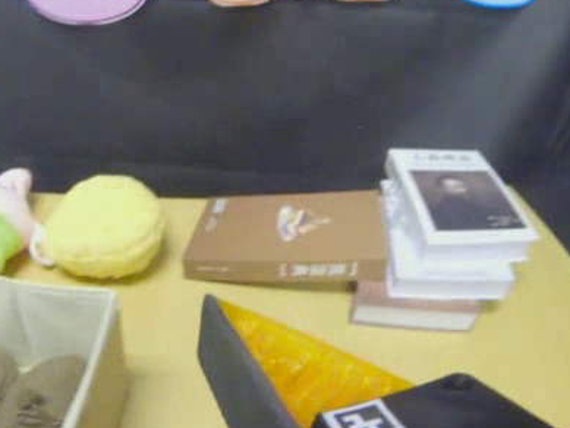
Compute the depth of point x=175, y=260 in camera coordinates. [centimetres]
approx. 65.4 cm
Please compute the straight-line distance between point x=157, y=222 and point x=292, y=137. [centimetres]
approx. 41.6 cm
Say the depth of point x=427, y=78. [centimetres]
approx. 88.2 cm
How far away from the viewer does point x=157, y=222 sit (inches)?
approx. 23.9 in
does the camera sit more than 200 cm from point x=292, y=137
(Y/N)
N
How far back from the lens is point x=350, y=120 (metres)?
approx. 0.923 m
